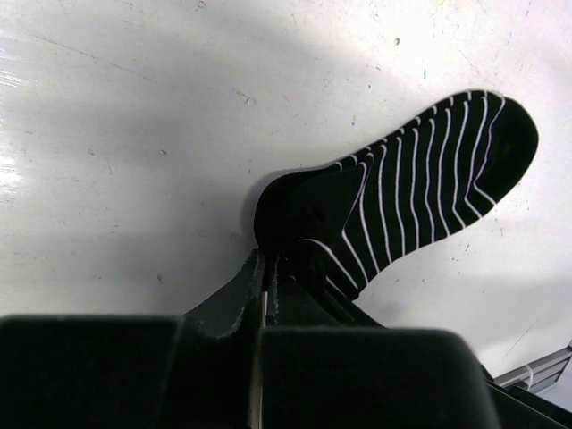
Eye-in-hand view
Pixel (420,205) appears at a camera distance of 8.0 in.
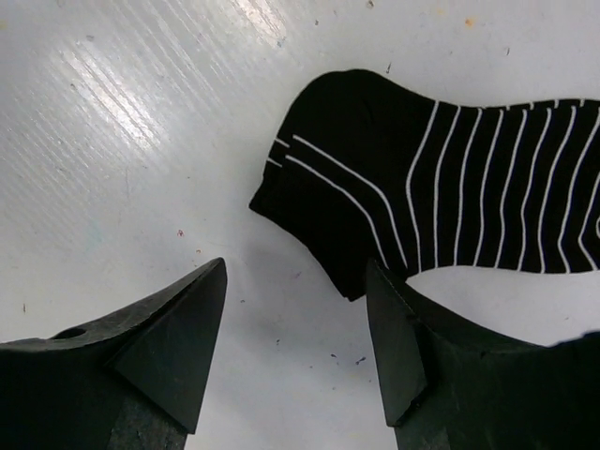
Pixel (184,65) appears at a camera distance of 5.8 in.
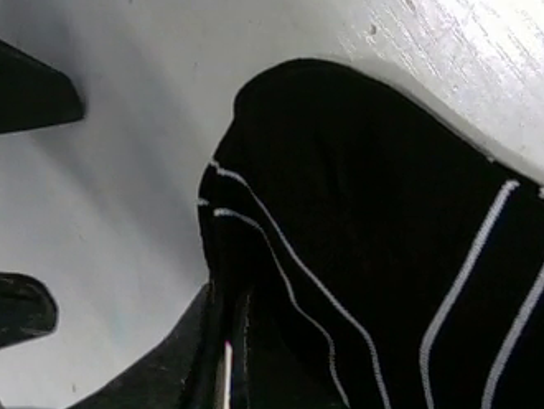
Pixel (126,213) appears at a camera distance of 7.1 in.
